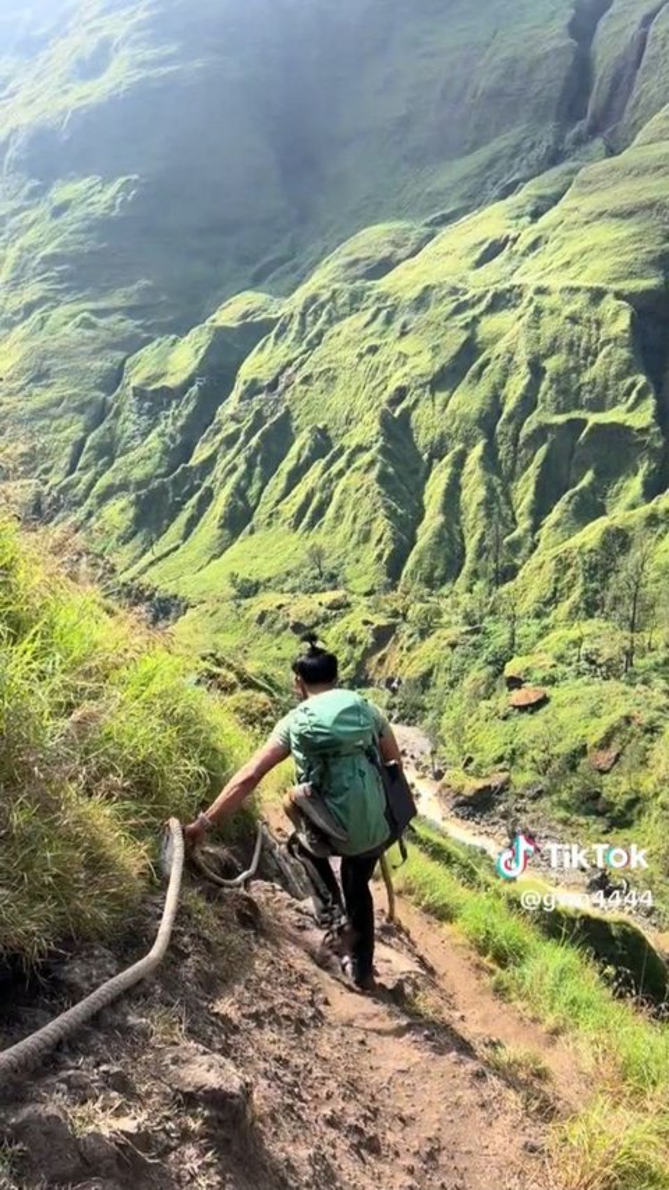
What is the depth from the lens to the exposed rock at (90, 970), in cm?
404.7
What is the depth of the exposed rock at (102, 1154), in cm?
315.0
